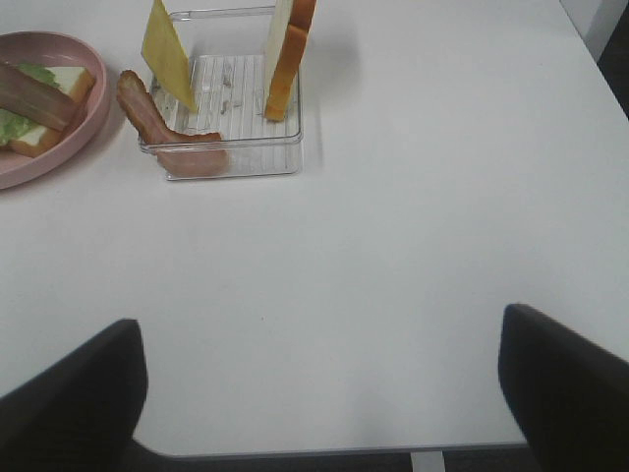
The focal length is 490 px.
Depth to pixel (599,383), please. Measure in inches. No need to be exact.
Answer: 3in
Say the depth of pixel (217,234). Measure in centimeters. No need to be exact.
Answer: 40cm
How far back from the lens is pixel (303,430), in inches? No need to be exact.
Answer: 12in
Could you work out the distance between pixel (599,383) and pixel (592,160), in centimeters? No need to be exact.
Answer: 41cm
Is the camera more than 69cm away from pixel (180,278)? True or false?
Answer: false
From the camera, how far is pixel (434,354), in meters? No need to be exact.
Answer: 0.34m
